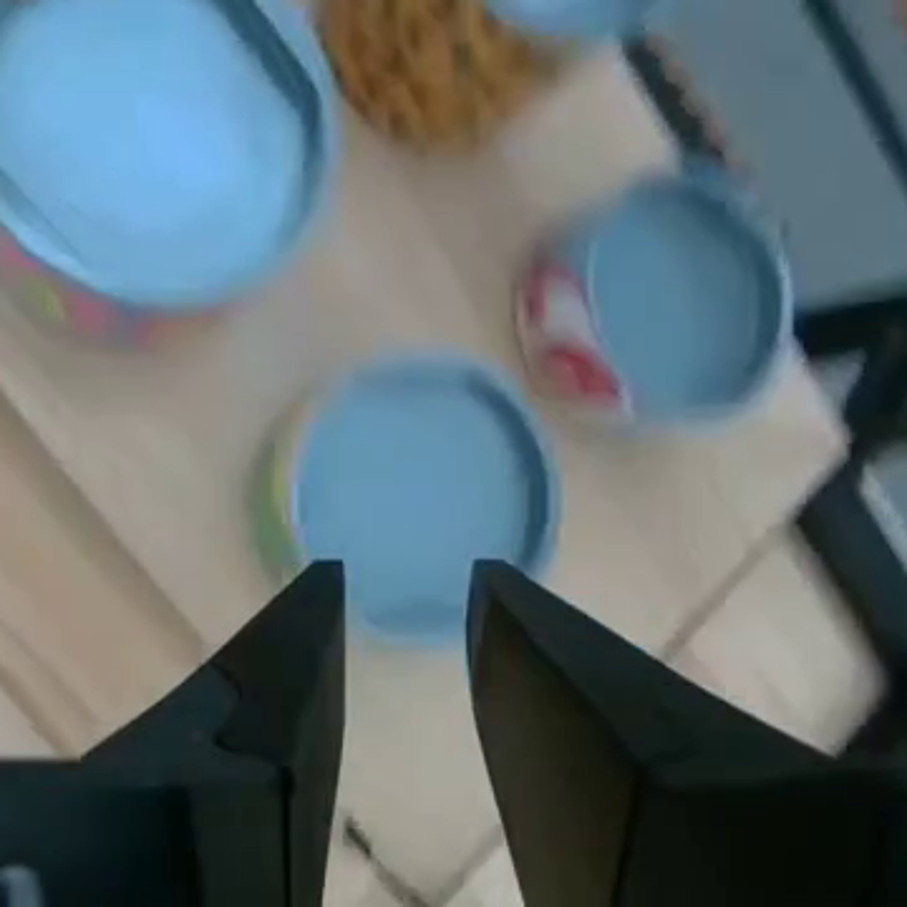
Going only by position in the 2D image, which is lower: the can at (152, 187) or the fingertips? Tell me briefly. In the 2D image, the fingertips appear lower than the can at (152, 187).
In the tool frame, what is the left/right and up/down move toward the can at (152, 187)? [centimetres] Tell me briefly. It needs 4.1 centimetres to the left and 5.0 centimetres up.
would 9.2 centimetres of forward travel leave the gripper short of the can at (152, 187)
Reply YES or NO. NO
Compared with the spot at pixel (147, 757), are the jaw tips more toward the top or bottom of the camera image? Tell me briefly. The jaw tips are nearer the top of the camera image than the spot at pixel (147, 757).
